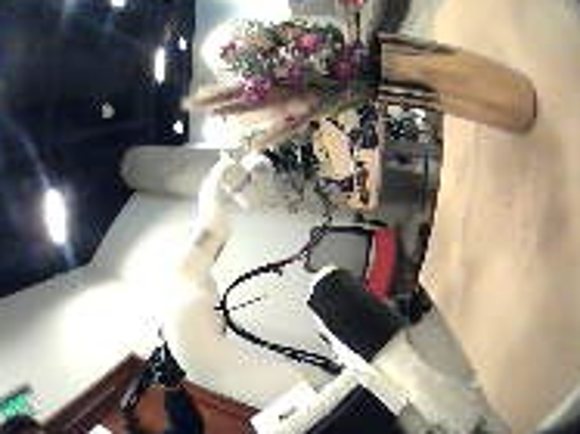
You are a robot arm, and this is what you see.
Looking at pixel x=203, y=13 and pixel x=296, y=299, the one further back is pixel x=203, y=13.
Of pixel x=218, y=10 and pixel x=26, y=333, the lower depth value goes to pixel x=26, y=333.
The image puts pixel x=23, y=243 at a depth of 147 centimeters.
